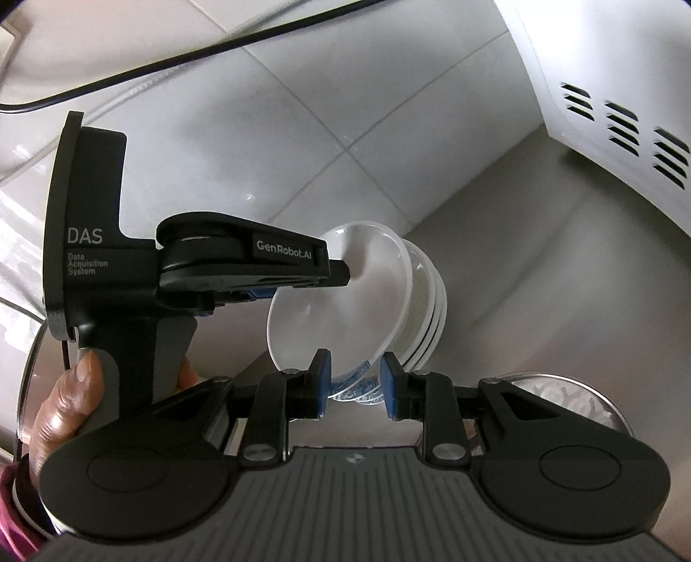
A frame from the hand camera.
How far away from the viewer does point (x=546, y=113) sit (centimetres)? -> 19.2
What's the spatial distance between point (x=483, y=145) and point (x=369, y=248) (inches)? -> 5.9
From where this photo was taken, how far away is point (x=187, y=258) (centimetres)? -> 10.8
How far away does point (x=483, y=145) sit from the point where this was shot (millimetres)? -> 244
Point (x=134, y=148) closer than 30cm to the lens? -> Yes
